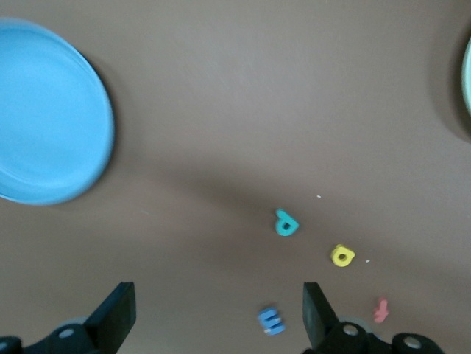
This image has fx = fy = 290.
How far do I shift left or right to line up with the blue plate at (57, 128) in m? No need to be exact. -> 0.21 metres left, approximately.
To aim at the blue plate at (57, 128), must I shift up or down in what my camera sees? -> Go up to aim at the blue plate at (57, 128).
Is the gripper going to be short of the blue plate at (57, 128) even after moving 0.46 metres in the direction it points? -> nope
